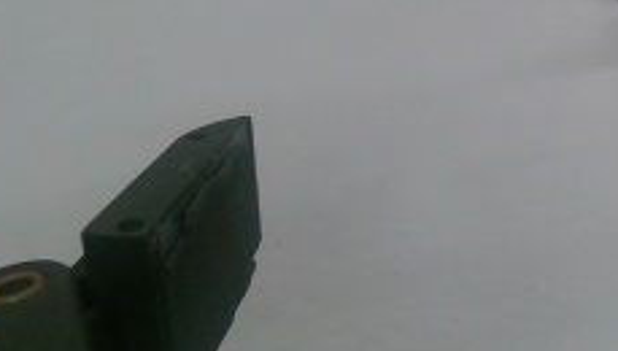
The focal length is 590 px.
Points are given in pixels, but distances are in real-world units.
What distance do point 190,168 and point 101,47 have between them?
152 millimetres

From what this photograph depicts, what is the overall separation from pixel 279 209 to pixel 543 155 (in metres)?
0.09

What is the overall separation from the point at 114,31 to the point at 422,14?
0.12m

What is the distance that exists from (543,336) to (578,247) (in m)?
0.03

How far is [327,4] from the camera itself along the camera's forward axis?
0.23 meters

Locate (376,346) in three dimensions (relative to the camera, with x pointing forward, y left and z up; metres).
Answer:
(0.156, -0.018, -0.045)

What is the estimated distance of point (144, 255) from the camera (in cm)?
7.0

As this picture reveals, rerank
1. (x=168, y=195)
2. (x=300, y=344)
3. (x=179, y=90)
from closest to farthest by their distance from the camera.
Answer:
(x=168, y=195), (x=300, y=344), (x=179, y=90)

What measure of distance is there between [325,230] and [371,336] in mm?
34

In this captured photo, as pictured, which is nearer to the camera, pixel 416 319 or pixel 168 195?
pixel 168 195

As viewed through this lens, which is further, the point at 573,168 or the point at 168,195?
the point at 573,168

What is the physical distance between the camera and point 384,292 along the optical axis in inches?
6.43

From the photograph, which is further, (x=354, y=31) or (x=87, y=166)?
(x=354, y=31)

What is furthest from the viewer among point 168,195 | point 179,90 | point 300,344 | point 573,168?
point 179,90

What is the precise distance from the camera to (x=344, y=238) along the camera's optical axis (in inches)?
6.82

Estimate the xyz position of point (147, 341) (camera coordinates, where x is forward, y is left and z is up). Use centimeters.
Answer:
(7.4, 1.9, -1.9)

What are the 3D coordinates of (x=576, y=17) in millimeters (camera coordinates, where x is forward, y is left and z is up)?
(223, -109, 65)

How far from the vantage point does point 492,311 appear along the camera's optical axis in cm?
15.9

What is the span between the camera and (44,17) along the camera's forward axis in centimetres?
22.7

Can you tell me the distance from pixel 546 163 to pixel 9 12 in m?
0.20

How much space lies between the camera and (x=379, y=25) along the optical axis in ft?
0.73

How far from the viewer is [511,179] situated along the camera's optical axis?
0.18 metres

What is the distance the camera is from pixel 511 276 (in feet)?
0.54
